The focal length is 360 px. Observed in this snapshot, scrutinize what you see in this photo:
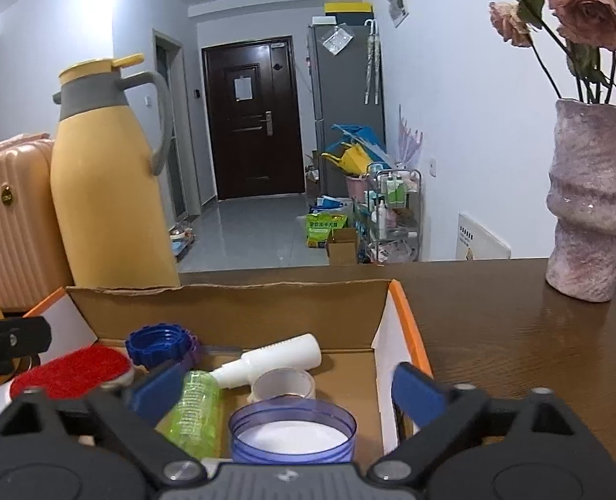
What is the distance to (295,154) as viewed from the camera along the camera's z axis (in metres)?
4.344

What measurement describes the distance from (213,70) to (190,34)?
0.597 metres

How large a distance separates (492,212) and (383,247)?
925 mm

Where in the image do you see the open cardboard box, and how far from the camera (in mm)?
(235, 305), 298 mm

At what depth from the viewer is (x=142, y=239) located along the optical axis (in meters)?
0.382

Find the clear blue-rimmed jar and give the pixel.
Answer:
(293,434)

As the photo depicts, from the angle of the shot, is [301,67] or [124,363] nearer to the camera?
[124,363]

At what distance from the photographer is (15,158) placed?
31.4cm

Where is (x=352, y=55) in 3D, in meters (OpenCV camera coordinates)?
(0.367, -1.550, 2.528)

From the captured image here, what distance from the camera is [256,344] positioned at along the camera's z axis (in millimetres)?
307

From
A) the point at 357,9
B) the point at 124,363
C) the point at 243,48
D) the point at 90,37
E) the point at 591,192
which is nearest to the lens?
the point at 124,363

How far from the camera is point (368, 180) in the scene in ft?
6.945

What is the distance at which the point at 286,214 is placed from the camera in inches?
149.74

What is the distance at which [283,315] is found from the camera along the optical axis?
29.6 centimetres

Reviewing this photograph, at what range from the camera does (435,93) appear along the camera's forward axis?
1.477 m

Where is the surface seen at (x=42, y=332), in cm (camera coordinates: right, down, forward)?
(-12.4, 3.6, 13.0)

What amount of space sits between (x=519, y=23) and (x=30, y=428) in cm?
52.8

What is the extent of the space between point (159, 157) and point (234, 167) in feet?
13.889

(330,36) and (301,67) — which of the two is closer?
(330,36)
